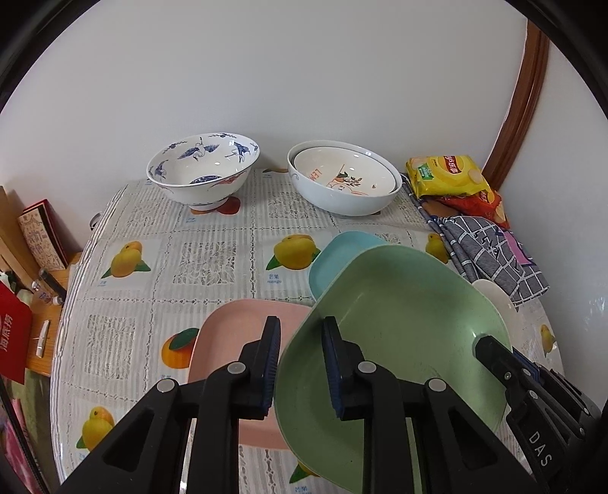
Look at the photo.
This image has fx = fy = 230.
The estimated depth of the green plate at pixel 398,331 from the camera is 5.6 inches.
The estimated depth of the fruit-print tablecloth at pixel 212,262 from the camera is 11.2 inches.
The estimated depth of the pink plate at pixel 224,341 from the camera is 8.5 inches.
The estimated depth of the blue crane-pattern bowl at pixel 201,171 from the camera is 14.7 inches.
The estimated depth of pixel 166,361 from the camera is 7.9 inches.
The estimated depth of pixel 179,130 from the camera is 13.7 inches.
